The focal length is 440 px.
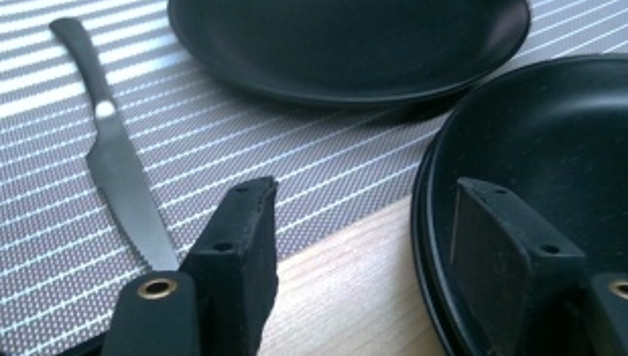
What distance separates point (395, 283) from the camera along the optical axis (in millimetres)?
167

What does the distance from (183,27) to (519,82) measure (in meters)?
0.174

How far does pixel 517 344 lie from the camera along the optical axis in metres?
0.073

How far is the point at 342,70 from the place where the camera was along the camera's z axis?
0.803ft

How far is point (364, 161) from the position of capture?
209mm

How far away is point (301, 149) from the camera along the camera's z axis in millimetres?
214

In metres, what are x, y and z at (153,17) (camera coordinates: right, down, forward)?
(-0.107, -0.108, 0.300)

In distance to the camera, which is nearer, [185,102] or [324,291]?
[324,291]

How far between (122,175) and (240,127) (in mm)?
60

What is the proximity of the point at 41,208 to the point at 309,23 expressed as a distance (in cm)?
18.1

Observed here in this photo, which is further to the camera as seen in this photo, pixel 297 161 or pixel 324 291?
pixel 297 161

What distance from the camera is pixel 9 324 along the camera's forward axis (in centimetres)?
15.6

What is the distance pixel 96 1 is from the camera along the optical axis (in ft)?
1.035

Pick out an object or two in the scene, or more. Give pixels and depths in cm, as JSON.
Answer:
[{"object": "knife", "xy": [122, 169], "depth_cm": 20.1}]

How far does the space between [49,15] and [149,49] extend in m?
0.087

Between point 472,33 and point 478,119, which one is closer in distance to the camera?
point 478,119

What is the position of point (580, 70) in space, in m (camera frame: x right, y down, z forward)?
(0.122, -0.049, 0.200)

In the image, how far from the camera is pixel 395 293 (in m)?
0.164
